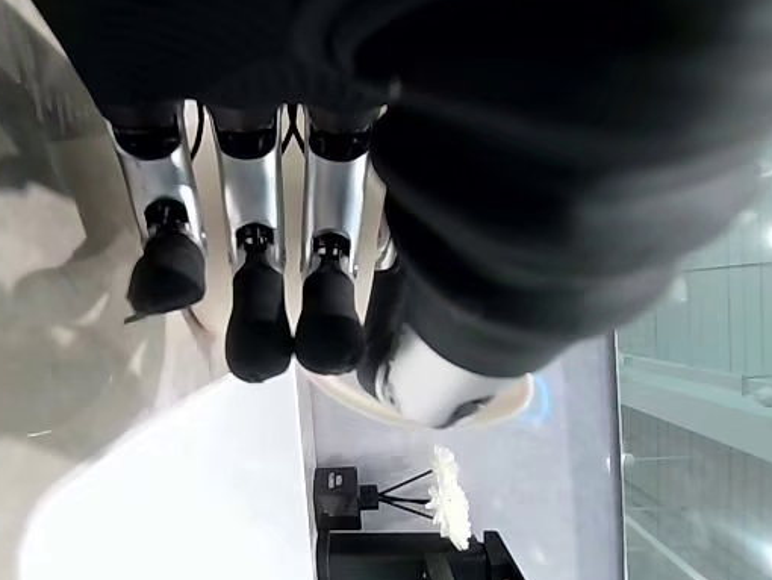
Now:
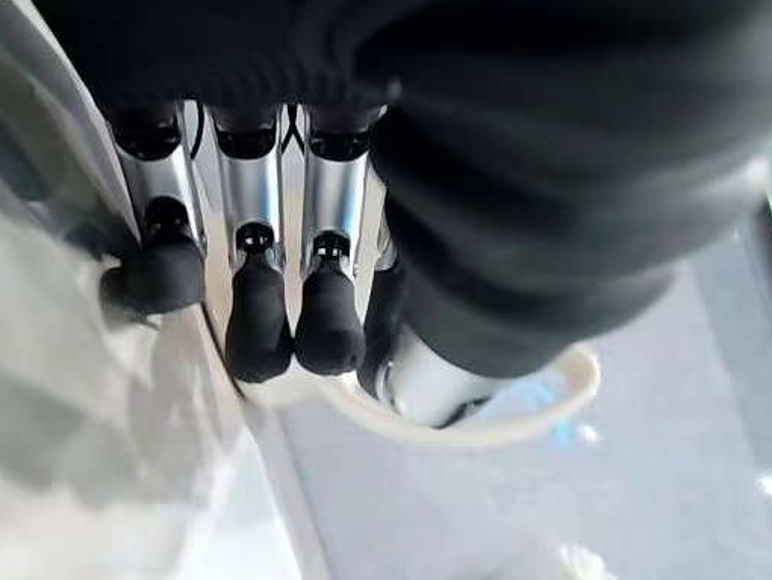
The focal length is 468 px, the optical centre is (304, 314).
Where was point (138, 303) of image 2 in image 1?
on the gripper
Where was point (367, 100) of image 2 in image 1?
on the gripper
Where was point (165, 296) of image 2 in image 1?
on the gripper
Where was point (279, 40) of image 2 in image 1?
on the gripper
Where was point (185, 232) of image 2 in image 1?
on the gripper
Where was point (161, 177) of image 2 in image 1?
on the gripper
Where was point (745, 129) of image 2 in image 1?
on the gripper
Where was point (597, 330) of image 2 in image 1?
on the gripper
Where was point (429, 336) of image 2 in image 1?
on the gripper
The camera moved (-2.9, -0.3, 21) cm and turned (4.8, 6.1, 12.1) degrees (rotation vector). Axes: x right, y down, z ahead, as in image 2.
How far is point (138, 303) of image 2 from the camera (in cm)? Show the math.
Same point in image 1: it moves with the camera, so can't triangulate
Depth by eye ≈ 10.9 cm
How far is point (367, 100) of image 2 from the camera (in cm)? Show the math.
Same point in image 1: it moves with the camera, so can't triangulate
Depth by eye ≈ 6.8 cm
